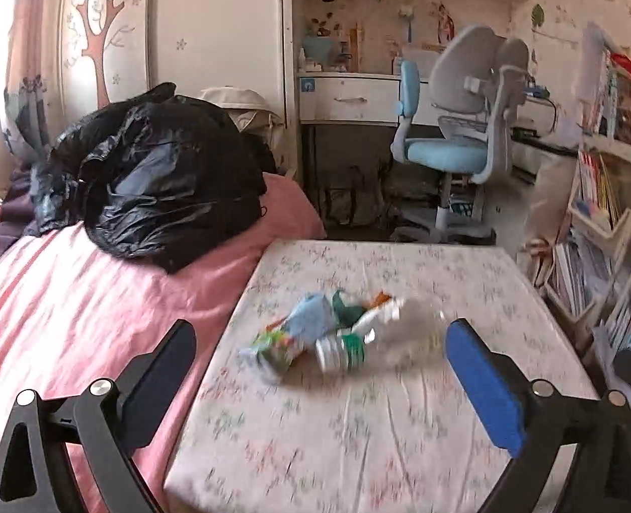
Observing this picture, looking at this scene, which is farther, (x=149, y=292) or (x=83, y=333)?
(x=149, y=292)

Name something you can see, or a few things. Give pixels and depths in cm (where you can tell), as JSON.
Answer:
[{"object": "small carton", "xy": [274, 346], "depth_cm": 31.8}, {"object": "clear bottle", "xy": [377, 340]}, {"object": "floral sheet", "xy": [372, 452], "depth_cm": 25.7}]

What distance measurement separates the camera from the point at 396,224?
1.551 metres

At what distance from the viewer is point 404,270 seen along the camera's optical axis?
53.6cm

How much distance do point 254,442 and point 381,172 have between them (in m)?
1.591

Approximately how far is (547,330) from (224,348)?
0.467 metres

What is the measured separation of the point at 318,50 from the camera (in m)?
1.224

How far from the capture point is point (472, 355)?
91mm

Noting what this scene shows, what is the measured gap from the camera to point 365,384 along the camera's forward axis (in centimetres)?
33.4

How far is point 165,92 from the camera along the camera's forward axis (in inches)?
28.81

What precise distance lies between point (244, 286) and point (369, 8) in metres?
1.658

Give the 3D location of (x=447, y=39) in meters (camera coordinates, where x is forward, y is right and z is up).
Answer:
(1.334, 0.756, 1.229)

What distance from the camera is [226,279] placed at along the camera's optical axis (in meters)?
0.475

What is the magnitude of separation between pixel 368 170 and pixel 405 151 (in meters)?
0.766

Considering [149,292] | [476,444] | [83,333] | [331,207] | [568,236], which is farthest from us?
[331,207]

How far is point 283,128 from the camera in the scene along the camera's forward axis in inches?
43.46

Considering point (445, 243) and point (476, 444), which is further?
point (445, 243)

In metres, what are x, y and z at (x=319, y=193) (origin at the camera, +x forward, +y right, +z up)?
(1.583, 0.022, 0.327)
